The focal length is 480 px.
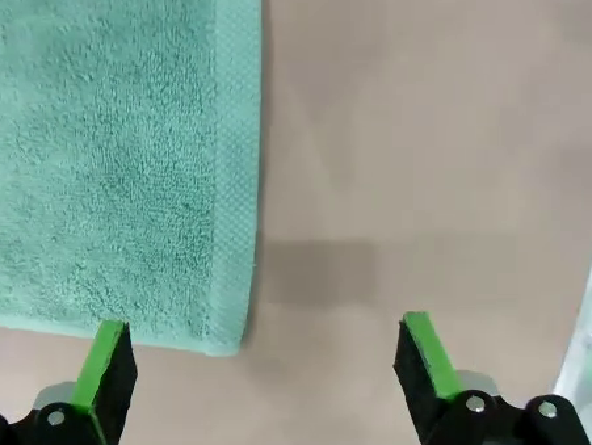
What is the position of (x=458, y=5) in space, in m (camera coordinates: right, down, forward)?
(0.061, -0.079, 0.156)

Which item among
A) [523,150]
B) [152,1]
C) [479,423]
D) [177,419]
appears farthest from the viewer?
[177,419]

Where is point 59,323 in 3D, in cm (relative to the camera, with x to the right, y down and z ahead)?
(-10.6, 4.7, 19.4)

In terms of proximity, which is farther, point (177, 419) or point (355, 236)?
point (177, 419)

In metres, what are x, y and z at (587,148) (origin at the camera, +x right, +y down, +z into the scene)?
(0.124, -0.029, 0.174)

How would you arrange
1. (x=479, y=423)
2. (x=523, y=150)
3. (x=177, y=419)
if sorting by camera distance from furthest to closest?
(x=177, y=419)
(x=523, y=150)
(x=479, y=423)

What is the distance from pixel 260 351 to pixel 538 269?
12.7cm

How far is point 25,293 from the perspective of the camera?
0.189 meters

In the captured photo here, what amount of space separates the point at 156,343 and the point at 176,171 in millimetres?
78

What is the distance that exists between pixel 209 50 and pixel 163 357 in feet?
0.430

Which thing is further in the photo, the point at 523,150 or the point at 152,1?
the point at 523,150

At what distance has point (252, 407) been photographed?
0.210 meters

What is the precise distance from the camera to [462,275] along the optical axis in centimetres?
19.0

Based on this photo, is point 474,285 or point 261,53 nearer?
point 261,53

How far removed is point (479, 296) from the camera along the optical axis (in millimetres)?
194

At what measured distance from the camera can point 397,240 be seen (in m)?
0.185

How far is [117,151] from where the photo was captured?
0.170m

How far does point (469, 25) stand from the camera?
158mm

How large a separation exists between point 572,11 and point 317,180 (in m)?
0.127

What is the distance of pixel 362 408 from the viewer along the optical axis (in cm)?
21.2

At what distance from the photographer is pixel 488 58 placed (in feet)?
0.533

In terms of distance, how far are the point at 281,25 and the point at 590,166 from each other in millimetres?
140

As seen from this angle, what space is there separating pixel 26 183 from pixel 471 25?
0.186 metres
